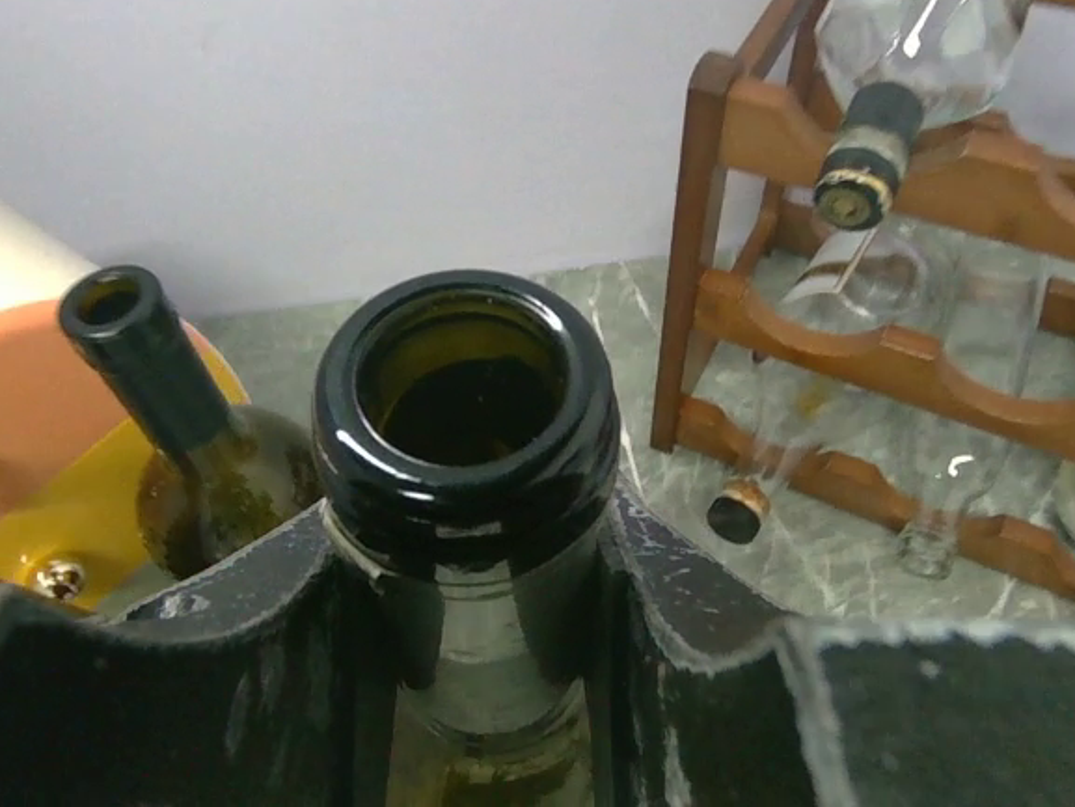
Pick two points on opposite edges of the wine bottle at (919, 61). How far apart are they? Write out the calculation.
Physical span: about 7.7 cm
Edges: (816, 31), (1000, 86)
Span in pixels = sqrt((1000 - 816)^2 + (86 - 31)^2) = 192 px
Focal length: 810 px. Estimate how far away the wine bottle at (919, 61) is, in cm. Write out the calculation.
Depth = focal length * physical span / span in pixels = 810 * 7.7 / 192 = 32.5 cm
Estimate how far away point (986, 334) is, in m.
0.512
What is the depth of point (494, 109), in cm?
53.5
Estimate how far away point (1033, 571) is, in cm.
44.5
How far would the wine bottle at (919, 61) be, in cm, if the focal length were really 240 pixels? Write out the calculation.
Depth = focal length * physical span / span in pixels = 240 * 7.7 / 192 = 9.6 cm
